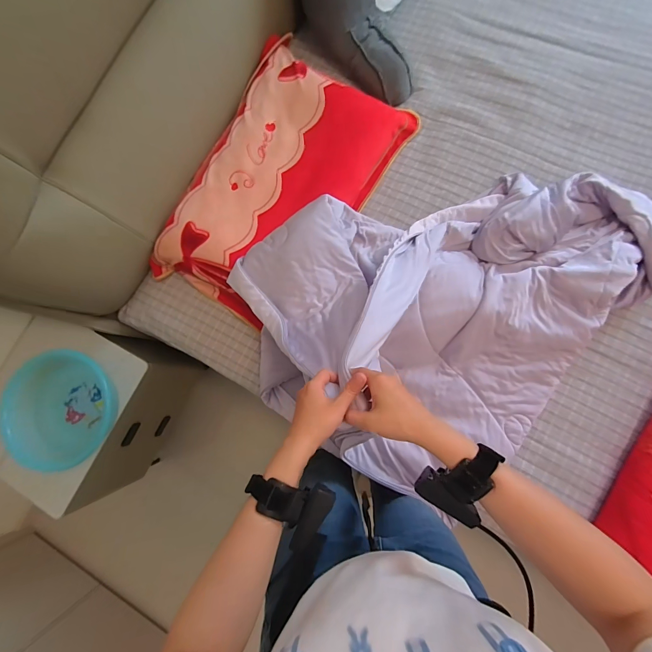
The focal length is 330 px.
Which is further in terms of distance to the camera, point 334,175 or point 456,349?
point 334,175

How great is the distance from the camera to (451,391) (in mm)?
768

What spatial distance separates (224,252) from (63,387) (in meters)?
0.591

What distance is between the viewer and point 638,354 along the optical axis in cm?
78.6

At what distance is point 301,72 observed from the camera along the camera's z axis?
33.53 inches

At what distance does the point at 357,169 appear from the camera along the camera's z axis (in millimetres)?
862

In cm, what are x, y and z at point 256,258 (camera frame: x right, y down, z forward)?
(-15.8, -15.5, 74.9)

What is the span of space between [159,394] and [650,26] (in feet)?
6.106

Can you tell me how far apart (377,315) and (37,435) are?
953mm

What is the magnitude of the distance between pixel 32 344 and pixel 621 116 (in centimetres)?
176.8

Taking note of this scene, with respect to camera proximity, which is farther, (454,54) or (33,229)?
(454,54)

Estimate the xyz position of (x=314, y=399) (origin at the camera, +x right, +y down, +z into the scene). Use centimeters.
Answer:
(-1.4, 9.1, 40.9)

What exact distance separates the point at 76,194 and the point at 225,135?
0.392m

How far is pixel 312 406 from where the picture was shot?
402 millimetres

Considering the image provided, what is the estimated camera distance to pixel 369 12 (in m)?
0.869

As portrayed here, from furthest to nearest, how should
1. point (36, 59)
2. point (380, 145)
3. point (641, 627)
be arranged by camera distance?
point (380, 145) > point (36, 59) > point (641, 627)

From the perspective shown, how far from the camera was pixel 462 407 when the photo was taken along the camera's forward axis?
75.5 centimetres

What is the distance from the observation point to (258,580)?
32.6 centimetres

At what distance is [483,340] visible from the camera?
29.90 inches

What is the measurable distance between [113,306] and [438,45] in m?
1.204

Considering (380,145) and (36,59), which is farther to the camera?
(380,145)

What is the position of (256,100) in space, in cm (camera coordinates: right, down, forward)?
(-18.4, -59.2, 86.2)

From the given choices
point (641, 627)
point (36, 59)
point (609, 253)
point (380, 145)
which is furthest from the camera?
point (380, 145)
